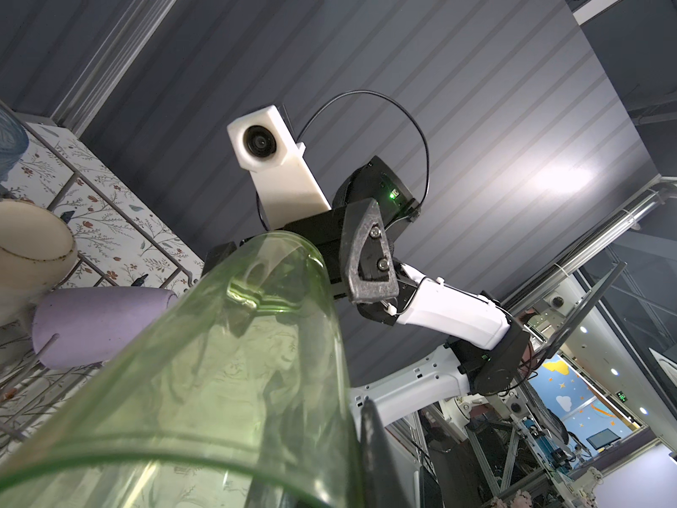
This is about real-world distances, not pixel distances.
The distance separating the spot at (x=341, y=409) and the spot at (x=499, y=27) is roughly 30.3 inches.
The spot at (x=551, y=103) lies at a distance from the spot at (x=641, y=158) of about 10.0 inches.
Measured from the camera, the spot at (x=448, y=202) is 26.6 inches away.
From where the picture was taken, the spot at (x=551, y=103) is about 23.9 inches away.
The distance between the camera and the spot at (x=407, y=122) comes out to 25.0 inches.
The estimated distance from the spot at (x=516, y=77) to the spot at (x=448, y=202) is 11.1 inches.
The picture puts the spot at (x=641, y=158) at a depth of 24.6 inches.
